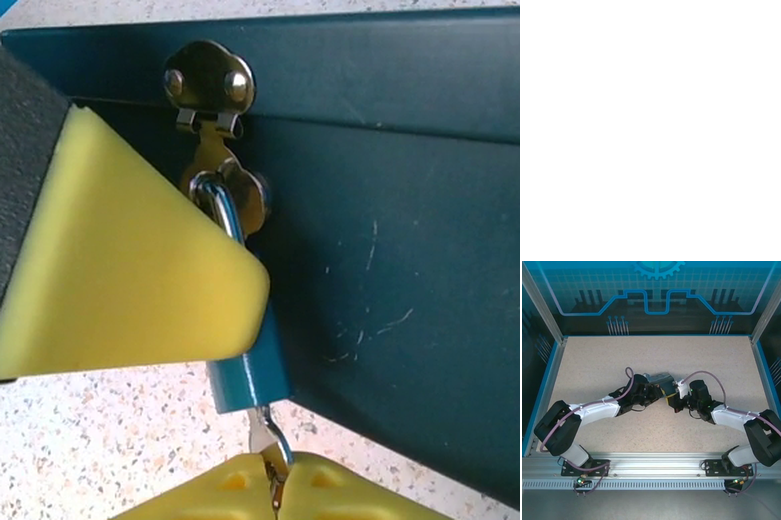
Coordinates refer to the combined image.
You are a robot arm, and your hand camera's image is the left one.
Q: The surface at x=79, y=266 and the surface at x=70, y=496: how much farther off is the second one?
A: 15.5 centimeters
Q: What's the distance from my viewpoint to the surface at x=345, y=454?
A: 18.2 centimeters
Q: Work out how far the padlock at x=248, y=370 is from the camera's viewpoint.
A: 8.3 centimeters
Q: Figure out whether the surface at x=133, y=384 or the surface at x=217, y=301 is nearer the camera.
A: The surface at x=217, y=301
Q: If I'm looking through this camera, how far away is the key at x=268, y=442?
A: 8.7 centimeters
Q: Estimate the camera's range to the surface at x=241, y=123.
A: 9.4 centimeters
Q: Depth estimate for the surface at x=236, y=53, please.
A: 8.8 centimeters
